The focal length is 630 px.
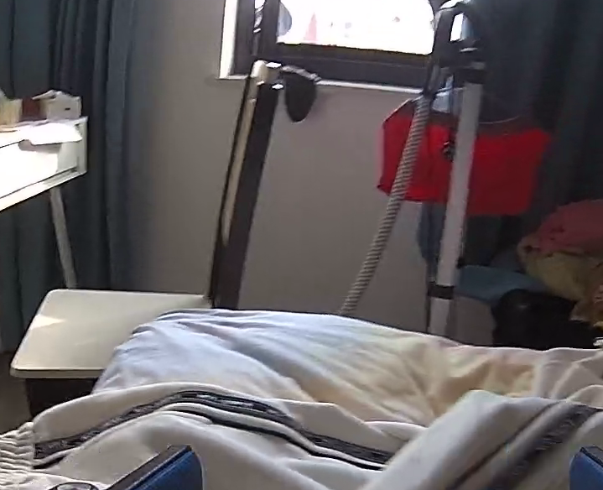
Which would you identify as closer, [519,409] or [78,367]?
[519,409]

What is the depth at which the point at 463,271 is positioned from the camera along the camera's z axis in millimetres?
1504

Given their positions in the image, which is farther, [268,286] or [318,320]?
[268,286]

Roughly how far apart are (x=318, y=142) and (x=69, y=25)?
33.35 inches

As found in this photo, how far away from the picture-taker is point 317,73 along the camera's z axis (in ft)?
5.981

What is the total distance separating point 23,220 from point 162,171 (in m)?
0.488

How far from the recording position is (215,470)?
0.410m

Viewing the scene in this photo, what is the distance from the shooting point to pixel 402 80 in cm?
176.8

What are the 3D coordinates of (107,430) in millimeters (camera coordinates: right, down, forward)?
(-165, 150, 490)

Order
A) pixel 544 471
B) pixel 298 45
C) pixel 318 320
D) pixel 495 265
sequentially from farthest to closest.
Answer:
pixel 298 45 → pixel 495 265 → pixel 318 320 → pixel 544 471

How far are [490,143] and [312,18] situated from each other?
78.0 cm

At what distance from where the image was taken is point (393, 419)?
57.6 centimetres

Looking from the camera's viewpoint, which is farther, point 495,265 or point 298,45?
point 298,45

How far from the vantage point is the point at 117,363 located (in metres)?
0.658

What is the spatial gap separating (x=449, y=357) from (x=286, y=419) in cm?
25.7

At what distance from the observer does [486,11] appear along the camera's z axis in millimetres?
1507

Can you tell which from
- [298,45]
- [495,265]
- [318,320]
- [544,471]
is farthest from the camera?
[298,45]

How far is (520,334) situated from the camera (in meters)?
1.367

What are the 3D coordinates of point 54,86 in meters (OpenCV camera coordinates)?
(-0.774, -0.500, 1.806)

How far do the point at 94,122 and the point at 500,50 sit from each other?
119.0 centimetres

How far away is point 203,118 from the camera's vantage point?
6.136 feet

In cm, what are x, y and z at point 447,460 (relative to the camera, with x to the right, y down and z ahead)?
(9.8, 14.7, 40.4)

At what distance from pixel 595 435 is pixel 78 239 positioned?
1.765 metres
